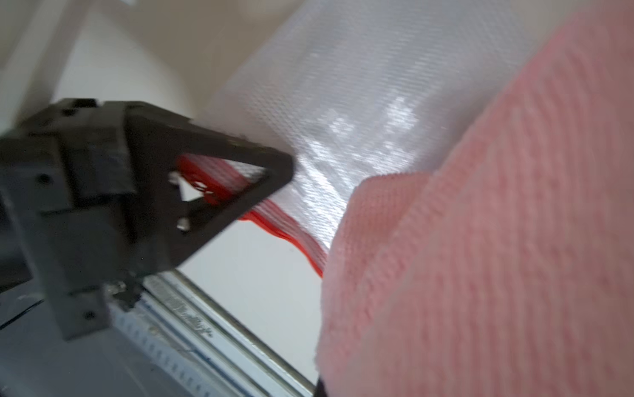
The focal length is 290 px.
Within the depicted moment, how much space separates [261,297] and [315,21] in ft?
0.641

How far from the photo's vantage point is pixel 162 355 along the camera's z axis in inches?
13.04

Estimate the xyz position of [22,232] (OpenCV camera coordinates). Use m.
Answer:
(-0.106, 0.011, 0.116)

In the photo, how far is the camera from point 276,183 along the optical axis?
167mm

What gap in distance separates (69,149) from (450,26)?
0.165 meters

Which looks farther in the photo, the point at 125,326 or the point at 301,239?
the point at 125,326

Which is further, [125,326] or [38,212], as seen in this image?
[125,326]

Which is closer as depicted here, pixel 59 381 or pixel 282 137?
pixel 282 137

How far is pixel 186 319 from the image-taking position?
11.73 inches

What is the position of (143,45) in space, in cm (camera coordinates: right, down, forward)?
(-11.3, -9.4, 20.2)

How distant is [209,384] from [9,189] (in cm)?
27.4

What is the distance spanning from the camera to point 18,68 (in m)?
0.117

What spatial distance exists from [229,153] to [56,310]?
92 millimetres

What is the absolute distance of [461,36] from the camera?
127 mm

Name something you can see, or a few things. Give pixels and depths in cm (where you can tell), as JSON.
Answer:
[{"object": "cloth", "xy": [535, 253]}, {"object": "bag", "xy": [380, 77], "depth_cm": 14.6}]

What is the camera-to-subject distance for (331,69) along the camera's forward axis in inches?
6.11

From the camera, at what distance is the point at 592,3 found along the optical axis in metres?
0.105

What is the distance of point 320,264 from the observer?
0.204 meters
